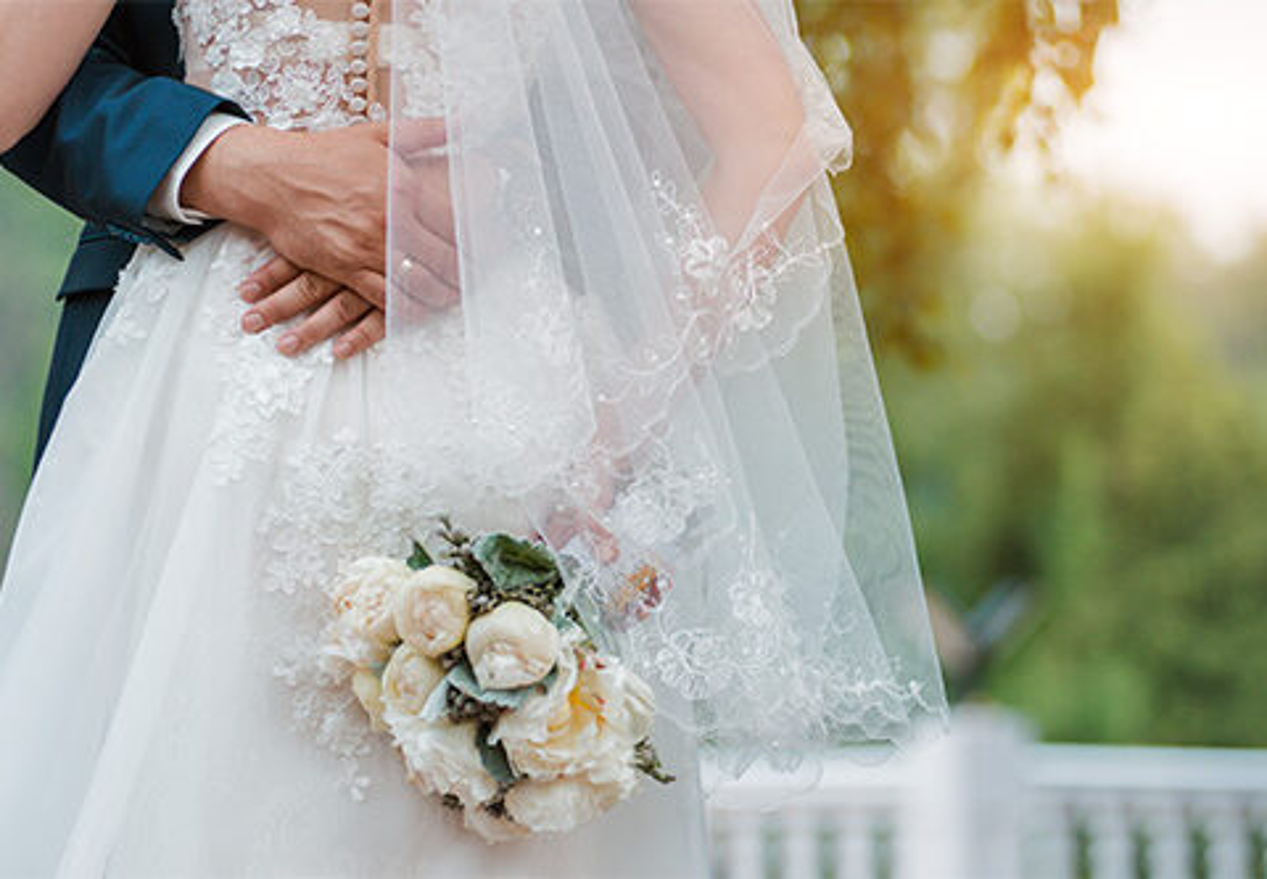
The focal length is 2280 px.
### In three-dimensional space, how far apart are the bouquet at <492, 684> and the white shirt cuff at <183, 167>?
A: 0.3 metres B: 0.4 metres
B

### What depth does the camera see the bouquet at <492, 684> at?
A: 0.4 metres B: 0.7 metres C: 1.4 metres D: 2.7 metres
C

### What is the distance between the camera and the white shirt cuff at <183, 167>?
A: 1.6 metres B: 3.4 metres
A

### From the camera, how far is the white rose at <582, 724>?
A: 1.4 metres B: 2.9 metres
A

### How far away from the viewer does the spot at pixel <465, 286> sit?
A: 1.4 metres B: 3.9 metres C: 2.4 metres
A

